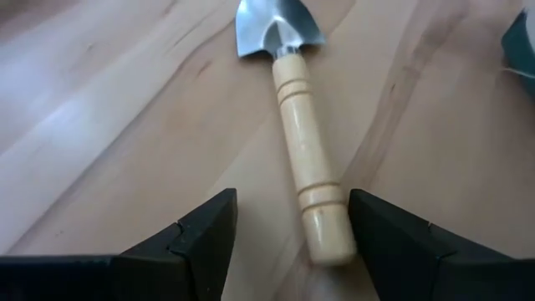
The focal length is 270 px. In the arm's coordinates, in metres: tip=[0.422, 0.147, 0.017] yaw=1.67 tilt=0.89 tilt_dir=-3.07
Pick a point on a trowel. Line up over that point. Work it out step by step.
Trowel: at (301, 142)
Going straight down, the gripper lands at: (294, 203)
Offset right in the image ≈ 0.002 m
Offset up in the image ≈ 0.025 m
Image right, in the arm's axes = (cos(yaw), sin(yaw)) = (cos(1.67), sin(1.67)) = (-0.099, 0.995)
Image up, in the arm's axes = (-sin(yaw), cos(yaw)) = (-0.995, -0.099)
Move = offset right · image right + offset up · image up = 0.002 · (-0.099, 0.995) + 0.025 · (-0.995, -0.099) = (-0.025, 0.000) m
New position = tip + move = (0.422, 0.147) + (-0.025, 0.000) = (0.397, 0.147) m
Length of the move = √((-0.025)² + 0.000²) = 0.025 m
Lined up to begin with (within 0.02 m)? 0.025 ≥ 0.02, so no
